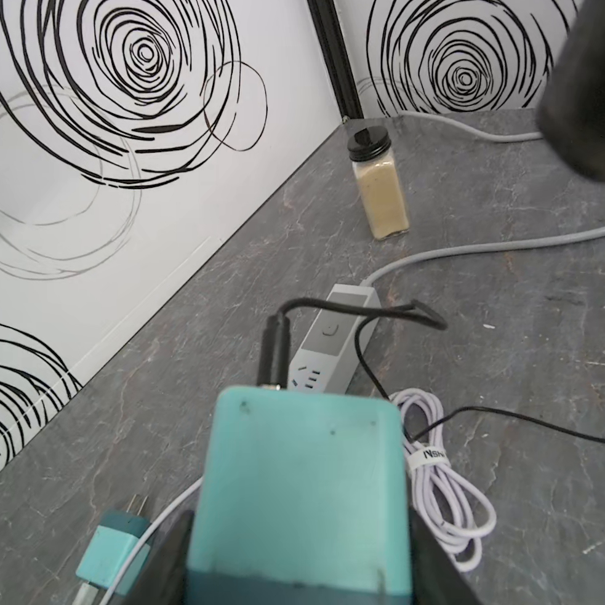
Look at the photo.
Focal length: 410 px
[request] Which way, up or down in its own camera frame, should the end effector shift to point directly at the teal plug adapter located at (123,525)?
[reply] down
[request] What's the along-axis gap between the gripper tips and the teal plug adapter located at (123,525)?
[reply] ~5 inches
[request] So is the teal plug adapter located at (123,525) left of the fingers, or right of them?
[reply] left
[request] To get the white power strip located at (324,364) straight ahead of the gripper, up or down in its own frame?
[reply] down
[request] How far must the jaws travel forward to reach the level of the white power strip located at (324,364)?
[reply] ~8 inches
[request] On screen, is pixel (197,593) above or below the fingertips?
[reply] below
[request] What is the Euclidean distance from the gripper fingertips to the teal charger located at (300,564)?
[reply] ~1 inch
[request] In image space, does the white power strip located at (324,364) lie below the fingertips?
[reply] no
